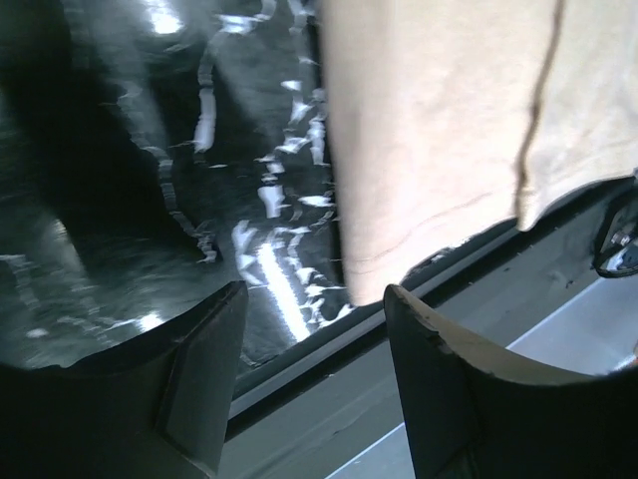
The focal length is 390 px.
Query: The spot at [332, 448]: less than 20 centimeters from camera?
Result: No.
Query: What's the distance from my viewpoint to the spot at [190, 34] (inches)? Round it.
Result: 4 inches from the camera.
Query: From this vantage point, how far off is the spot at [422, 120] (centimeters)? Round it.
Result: That's 16 centimeters.
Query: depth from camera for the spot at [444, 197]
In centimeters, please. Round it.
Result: Its depth is about 19 centimeters.
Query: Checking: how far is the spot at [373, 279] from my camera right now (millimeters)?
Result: 194 millimeters, roughly.
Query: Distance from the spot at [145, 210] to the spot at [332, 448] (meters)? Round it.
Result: The distance is about 0.23 meters.
